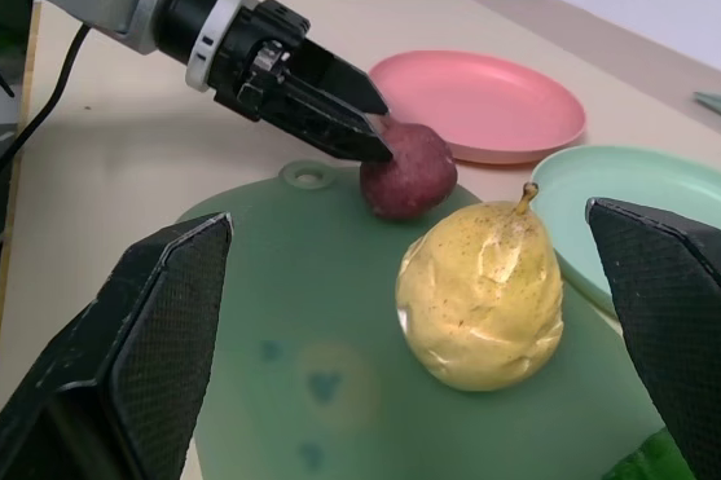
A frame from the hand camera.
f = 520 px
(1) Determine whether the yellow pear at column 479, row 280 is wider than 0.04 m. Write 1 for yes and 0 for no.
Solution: 1
